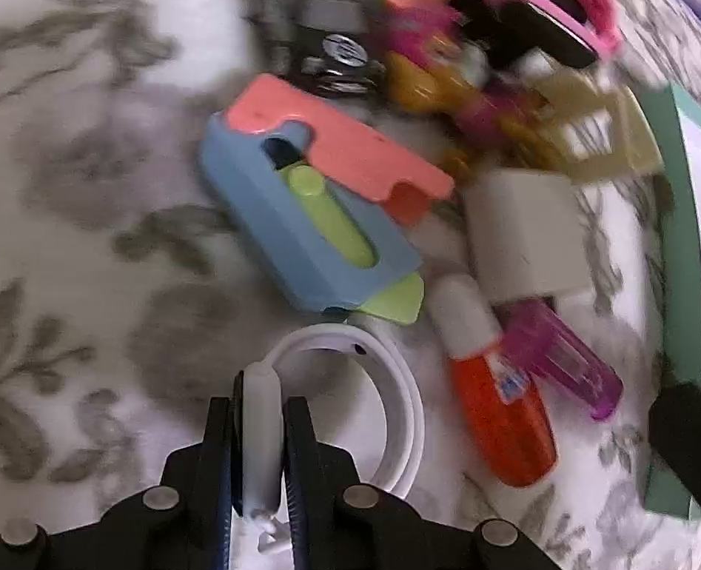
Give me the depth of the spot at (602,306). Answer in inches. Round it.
I'd say 7 in.
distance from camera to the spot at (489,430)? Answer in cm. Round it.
Maybe 13 cm.
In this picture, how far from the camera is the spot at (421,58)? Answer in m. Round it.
Estimated at 0.14 m.
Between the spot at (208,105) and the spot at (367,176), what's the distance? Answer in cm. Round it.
Looks like 6 cm.
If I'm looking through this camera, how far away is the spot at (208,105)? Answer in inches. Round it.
Depth: 5 in.
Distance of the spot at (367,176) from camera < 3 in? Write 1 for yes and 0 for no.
0
